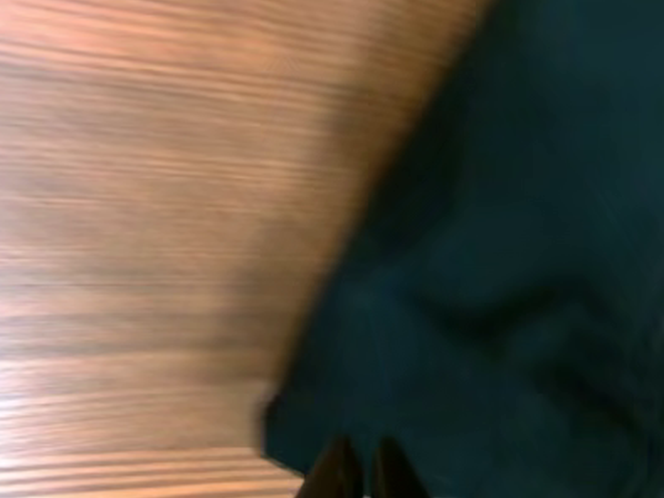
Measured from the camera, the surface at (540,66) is 18.8 centimeters away.
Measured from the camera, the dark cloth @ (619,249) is 22.1 centimeters away.
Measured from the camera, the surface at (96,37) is 14.8 centimeters away.
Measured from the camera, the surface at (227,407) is 19.3 centimeters away.
